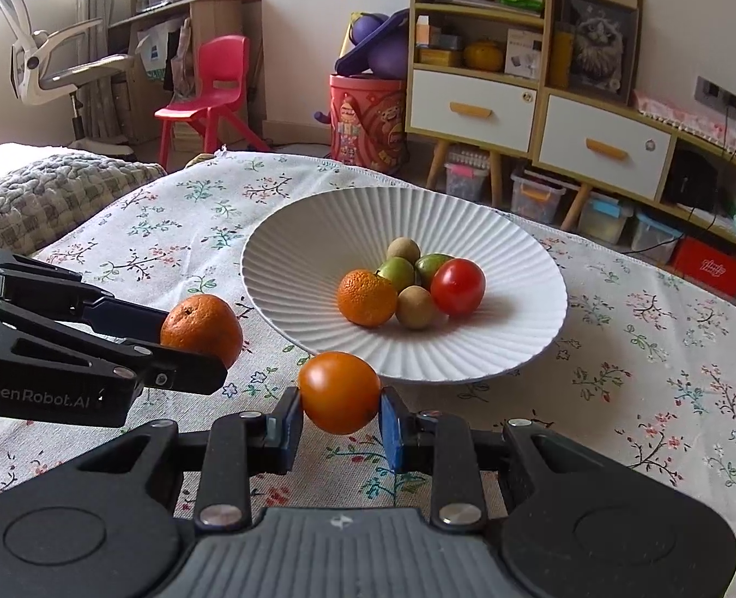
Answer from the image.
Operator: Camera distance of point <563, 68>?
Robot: About 92.6 cm
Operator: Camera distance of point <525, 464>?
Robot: About 7.0 cm
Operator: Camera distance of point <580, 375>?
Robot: About 23.4 cm
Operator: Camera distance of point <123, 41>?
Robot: About 146.6 cm
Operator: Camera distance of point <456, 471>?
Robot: About 7.1 cm
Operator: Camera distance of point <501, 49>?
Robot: About 100.4 cm
